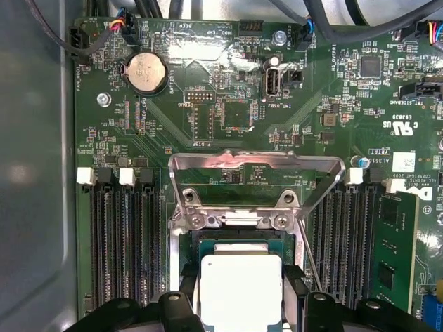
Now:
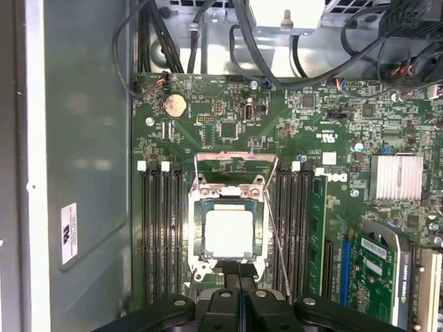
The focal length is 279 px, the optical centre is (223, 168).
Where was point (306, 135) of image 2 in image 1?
[367, 123]
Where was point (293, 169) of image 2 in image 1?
[350, 181]
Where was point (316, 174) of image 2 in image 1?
[391, 190]
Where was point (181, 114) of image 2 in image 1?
[157, 87]
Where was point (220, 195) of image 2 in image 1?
[223, 224]
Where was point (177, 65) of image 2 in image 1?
[152, 7]
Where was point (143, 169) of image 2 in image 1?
[88, 181]
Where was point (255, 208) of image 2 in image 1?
[283, 248]
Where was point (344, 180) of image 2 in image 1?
[428, 197]
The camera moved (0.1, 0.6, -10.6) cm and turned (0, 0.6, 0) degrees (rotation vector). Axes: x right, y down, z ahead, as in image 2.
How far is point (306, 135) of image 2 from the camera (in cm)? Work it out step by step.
Match in image 1: (367, 123)
Lens distortion: small
Corrected for the turn = (367, 123) rotated by (0, -0.6, 0) degrees = (363, 123)
Shift in x = 363 - 306 = 57 px
Pixels from centre = 363 - 223 = 140 px
Depth = (focal length * move right - pixels from centre * move ahead) / shift = (279 * 0.1 - 140 * (-10.6)) / 57 = (27.9 - (-1484)) / 57 = 1511.9 / 57 = 26.5 cm
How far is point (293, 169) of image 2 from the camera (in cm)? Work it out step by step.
Match in image 1: (350, 181)
Lens distortion: small
Corrected for the turn = (350, 181) rotated by (0, -0.6, 0) degrees = (346, 181)
Shift in x = 346 - 293 = 53 px
Pixels from centre = 346 - 223 = 123 px
Depth = (focal length * move right - pixels from centre * move ahead) / shift = (279 * 0.1 - 123 * (-10.6)) / 53 = (27.9 - (-1303.8)) / 53 = 1331.7 / 53 = 25.1 cm
